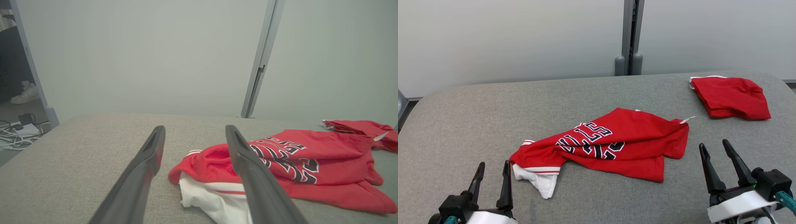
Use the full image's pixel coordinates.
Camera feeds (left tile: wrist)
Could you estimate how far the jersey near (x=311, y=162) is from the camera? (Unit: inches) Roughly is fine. The camera is separated from the jersey near (x=311, y=162) by 10 inches.
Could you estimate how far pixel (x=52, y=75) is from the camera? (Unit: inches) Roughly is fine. The camera is separated from pixel (x=52, y=75) by 26 inches.
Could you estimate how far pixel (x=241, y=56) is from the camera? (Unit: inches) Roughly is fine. The camera is separated from pixel (x=241, y=56) by 26 inches.
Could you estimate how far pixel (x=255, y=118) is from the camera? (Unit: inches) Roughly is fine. The camera is separated from pixel (x=255, y=118) by 33 inches.
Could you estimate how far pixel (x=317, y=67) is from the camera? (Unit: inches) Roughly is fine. The camera is separated from pixel (x=317, y=67) by 28 inches.
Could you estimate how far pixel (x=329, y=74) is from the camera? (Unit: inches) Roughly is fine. The camera is separated from pixel (x=329, y=74) by 29 inches.
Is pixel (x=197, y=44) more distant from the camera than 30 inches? No
